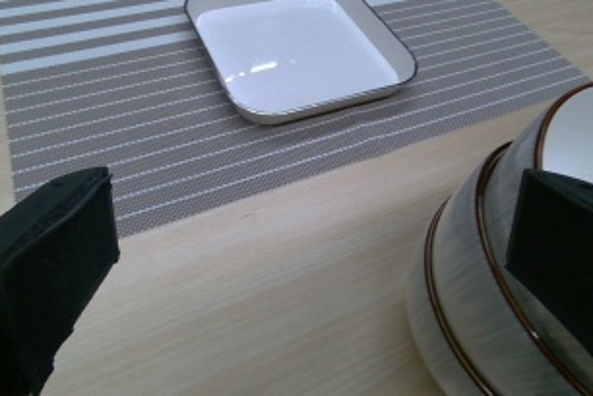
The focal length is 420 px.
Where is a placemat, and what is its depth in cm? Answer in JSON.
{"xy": [117, 103], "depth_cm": 28.8}
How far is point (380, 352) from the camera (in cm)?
21.1
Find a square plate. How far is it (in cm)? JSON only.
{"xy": [309, 55], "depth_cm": 33.9}
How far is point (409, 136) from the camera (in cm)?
30.0
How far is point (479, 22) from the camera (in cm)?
39.8
